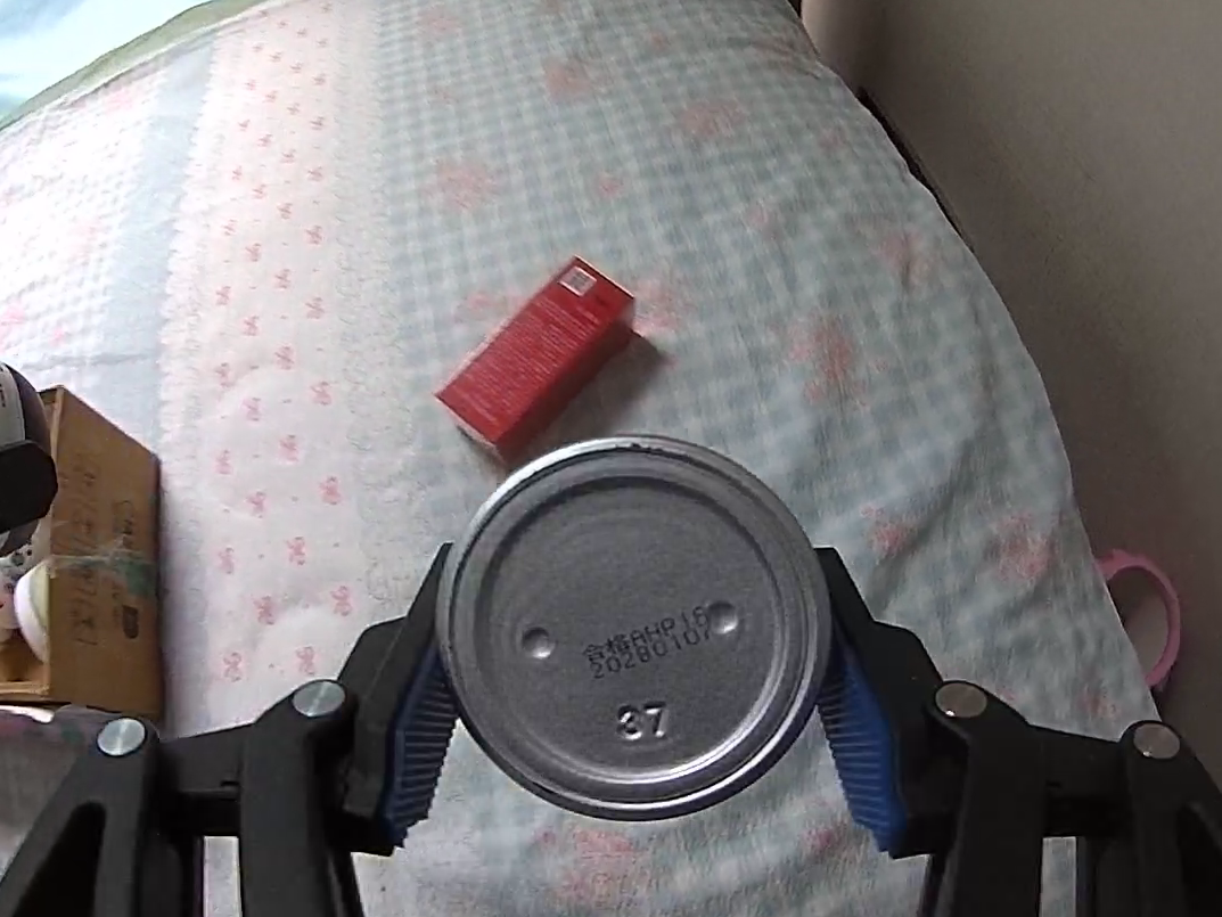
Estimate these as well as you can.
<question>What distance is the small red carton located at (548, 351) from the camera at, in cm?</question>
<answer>approx. 33.8 cm</answer>
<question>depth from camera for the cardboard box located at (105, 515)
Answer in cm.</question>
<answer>approx. 29.2 cm</answer>
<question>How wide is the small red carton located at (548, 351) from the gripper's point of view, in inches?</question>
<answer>approx. 2.0 in</answer>
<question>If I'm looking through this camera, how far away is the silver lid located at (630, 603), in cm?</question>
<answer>approx. 8.4 cm</answer>
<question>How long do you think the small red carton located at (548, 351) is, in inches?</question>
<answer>approx. 4.1 in</answer>
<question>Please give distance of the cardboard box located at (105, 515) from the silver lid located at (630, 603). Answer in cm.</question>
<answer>approx. 35.6 cm</answer>
